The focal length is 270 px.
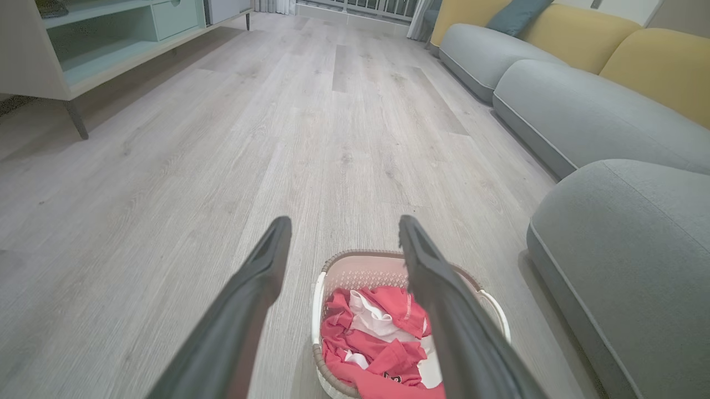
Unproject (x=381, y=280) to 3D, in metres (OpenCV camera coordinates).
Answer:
(0.059, 0.183, 0.551)

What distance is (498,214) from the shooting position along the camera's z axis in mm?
940

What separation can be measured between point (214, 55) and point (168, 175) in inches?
49.62

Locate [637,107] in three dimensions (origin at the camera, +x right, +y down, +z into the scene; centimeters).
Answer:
(111.8, -32.6, 100.6)

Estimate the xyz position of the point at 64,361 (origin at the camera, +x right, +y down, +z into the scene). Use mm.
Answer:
(-490, 290, 424)

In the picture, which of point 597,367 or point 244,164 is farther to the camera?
point 244,164

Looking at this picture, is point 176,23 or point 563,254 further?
point 176,23

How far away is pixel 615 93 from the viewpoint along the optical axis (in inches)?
43.73

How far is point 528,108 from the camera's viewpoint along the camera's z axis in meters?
1.403

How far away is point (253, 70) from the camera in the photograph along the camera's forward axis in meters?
1.627

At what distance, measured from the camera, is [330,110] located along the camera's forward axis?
1366mm

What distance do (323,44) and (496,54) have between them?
1.476m

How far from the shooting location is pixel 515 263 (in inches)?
30.31

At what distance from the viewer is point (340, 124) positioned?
1.257 metres

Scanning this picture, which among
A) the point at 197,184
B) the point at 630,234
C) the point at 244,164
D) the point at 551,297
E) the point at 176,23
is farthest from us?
the point at 176,23

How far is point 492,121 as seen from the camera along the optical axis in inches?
65.63

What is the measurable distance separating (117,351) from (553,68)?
6.493 feet

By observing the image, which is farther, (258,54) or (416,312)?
(258,54)

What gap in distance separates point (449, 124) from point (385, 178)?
0.741 meters

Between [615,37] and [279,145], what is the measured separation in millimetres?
2161

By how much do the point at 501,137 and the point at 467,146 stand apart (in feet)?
1.032

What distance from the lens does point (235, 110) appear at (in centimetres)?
119.3

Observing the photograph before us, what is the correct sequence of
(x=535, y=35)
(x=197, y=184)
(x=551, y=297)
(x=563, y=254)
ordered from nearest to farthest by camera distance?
1. (x=563, y=254)
2. (x=551, y=297)
3. (x=197, y=184)
4. (x=535, y=35)
